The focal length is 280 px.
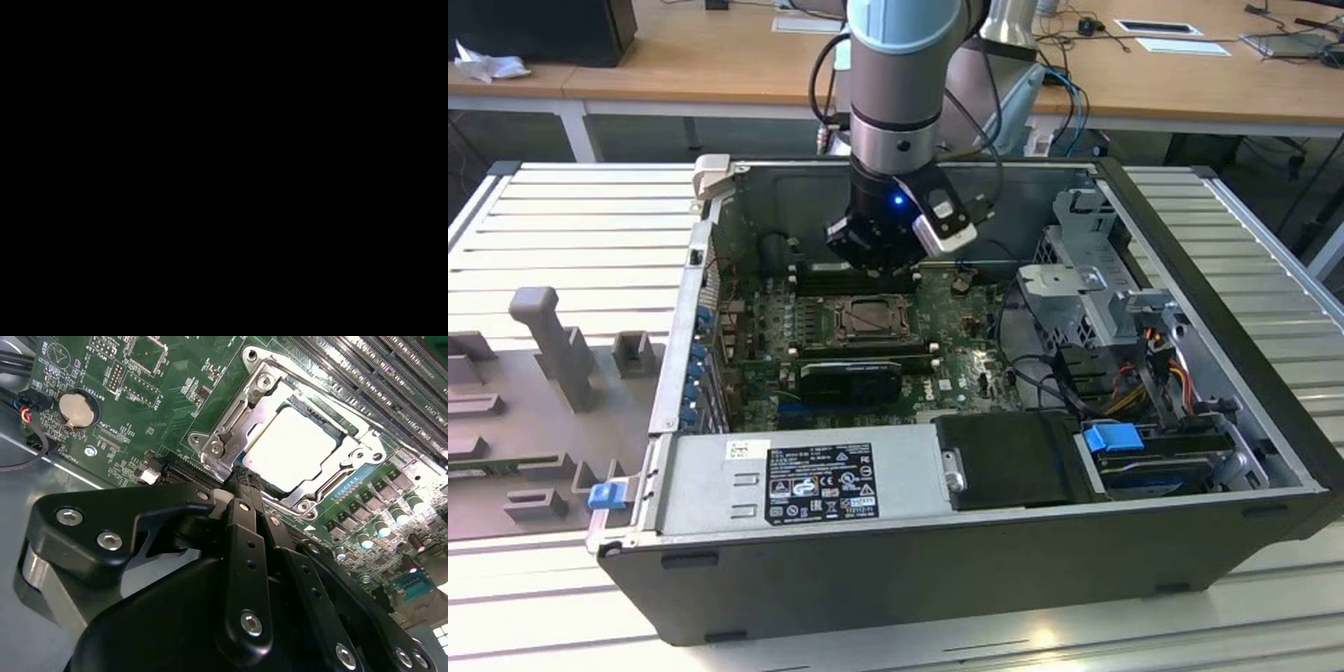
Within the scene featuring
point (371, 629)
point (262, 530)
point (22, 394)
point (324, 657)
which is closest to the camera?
point (324, 657)

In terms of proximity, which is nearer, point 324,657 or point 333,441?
point 324,657

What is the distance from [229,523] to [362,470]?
111mm

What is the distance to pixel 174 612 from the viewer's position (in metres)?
0.065

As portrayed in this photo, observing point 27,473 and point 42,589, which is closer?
point 42,589

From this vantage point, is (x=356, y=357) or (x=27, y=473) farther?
(x=27, y=473)

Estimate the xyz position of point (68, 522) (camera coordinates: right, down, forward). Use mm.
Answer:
(-38, 5, 69)

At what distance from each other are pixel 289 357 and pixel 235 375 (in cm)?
2.8

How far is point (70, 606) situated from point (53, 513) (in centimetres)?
2.3

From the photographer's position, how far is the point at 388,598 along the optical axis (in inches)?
8.61

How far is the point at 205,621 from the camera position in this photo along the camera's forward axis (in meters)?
0.066

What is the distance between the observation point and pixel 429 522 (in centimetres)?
18.9

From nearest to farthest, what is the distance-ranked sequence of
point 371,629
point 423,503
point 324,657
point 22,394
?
point 324,657 < point 371,629 < point 22,394 < point 423,503

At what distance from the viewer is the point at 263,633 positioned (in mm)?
62

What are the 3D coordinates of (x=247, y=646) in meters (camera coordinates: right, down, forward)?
(0.005, 0.030, 0.058)

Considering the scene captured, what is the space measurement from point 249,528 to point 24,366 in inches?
6.52

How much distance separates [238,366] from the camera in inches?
5.63

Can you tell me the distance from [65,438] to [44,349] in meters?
0.051

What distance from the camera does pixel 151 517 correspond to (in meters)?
0.089

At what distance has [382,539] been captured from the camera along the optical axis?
0.200 m

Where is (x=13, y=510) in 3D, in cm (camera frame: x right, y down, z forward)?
(-11.8, 0.4, 15.4)

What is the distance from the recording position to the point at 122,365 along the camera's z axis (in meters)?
0.147

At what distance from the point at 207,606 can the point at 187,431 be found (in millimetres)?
119
